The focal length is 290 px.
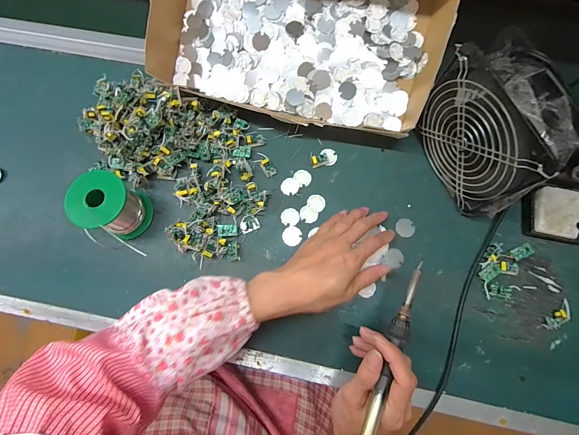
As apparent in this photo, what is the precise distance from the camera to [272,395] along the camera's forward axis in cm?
47.5

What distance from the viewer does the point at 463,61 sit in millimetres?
290

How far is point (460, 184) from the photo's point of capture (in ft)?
1.186

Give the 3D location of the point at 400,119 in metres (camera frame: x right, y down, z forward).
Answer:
(0.157, -0.139, 0.415)

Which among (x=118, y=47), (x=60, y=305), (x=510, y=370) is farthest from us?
(x=118, y=47)

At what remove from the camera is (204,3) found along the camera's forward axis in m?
0.423

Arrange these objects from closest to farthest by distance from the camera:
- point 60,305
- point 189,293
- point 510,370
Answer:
point 189,293 → point 510,370 → point 60,305

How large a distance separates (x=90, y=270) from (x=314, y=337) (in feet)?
0.997

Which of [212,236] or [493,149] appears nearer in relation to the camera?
[493,149]

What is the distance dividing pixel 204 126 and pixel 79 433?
343 millimetres

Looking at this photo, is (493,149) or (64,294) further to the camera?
(64,294)

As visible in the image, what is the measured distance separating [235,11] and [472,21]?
1.274 feet

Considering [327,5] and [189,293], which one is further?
[327,5]

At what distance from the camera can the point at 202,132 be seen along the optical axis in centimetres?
40.7

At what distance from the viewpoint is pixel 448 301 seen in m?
0.366

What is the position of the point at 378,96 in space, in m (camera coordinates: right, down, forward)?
(0.125, -0.169, 0.411)

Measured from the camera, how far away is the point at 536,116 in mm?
256

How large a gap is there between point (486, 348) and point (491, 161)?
0.220 m

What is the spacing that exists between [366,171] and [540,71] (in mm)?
199

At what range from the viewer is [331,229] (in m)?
0.353

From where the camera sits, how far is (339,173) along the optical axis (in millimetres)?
410

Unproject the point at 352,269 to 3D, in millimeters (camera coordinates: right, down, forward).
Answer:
(67, 55, 313)

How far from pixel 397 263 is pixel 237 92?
326 millimetres
